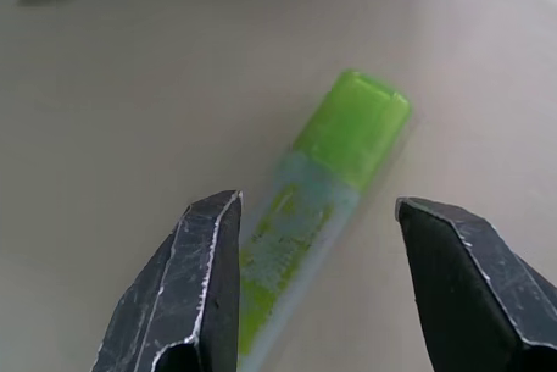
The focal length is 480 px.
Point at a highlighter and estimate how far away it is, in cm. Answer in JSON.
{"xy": [351, 120], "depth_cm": 15.5}
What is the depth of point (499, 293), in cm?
6.3
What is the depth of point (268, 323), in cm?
12.9
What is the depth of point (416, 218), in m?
0.090
